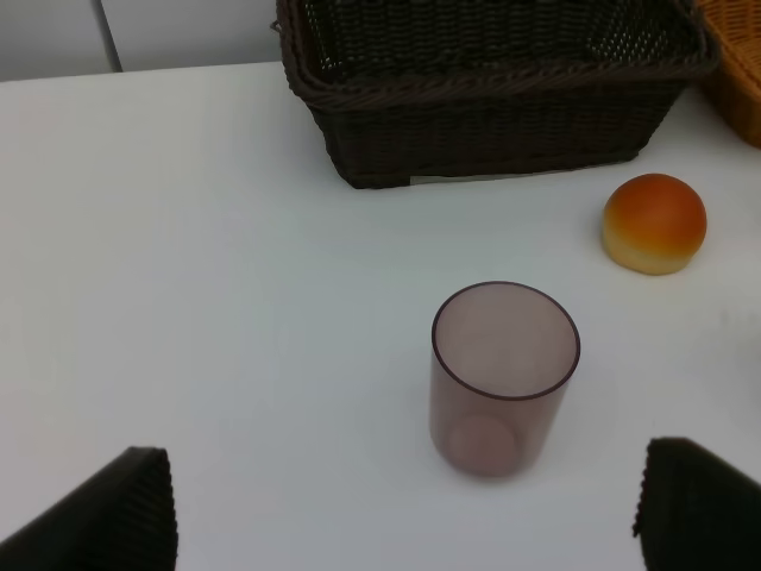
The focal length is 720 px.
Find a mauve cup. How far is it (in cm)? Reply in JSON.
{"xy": [502, 378], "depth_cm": 39.7}
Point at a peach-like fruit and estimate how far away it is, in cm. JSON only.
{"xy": [653, 223], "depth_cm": 45.8}
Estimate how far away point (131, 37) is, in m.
0.646
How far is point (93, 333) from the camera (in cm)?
45.4
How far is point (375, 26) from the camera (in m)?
0.609
